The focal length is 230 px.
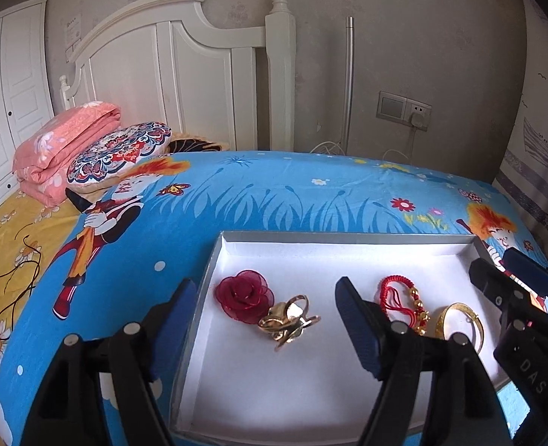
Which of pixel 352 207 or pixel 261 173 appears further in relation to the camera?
pixel 261 173

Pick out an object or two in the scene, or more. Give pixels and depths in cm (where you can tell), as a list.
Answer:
- shallow white tray (293, 393): 12.7 cm
- black cord (22, 293)
- plugged cable (416, 117)
- white headboard (176, 80): 68.9 cm
- folded pink quilt (63, 144)

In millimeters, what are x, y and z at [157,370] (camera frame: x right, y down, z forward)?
(-38, 49, 59)

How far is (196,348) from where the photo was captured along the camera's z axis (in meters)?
0.14

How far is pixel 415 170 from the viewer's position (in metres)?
0.38

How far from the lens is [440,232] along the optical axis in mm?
250

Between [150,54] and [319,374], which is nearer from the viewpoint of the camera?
[319,374]

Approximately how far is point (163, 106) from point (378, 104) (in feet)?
2.59

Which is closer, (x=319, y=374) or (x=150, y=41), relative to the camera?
(x=319, y=374)

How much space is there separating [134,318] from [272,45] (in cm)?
69.8

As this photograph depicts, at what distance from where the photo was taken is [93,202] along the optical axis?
479 millimetres

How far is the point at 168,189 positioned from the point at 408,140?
27.37 inches

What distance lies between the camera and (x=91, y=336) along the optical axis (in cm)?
14.6

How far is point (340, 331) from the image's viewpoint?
0.16 meters

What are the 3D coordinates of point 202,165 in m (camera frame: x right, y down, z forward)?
(-0.115, -0.093, 0.357)

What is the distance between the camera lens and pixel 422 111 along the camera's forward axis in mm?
546

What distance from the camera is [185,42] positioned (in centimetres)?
58.4

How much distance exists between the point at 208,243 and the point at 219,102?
649 mm
